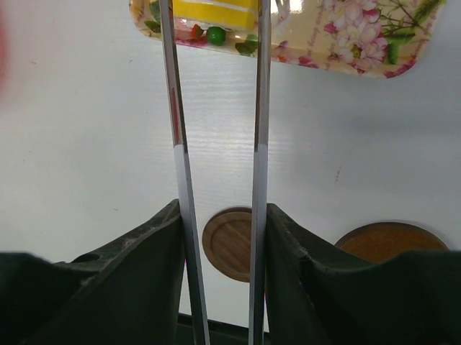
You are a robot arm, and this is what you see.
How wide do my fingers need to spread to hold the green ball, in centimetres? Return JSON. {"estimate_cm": 1.4}
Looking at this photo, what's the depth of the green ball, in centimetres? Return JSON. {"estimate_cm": 20.3}
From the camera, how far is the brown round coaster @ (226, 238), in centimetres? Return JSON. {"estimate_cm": 29.0}
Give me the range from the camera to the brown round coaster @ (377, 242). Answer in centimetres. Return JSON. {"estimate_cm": 24.8}
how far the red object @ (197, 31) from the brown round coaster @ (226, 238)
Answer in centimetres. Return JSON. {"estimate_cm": 19.2}
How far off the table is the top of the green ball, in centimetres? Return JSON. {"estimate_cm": 2.3}
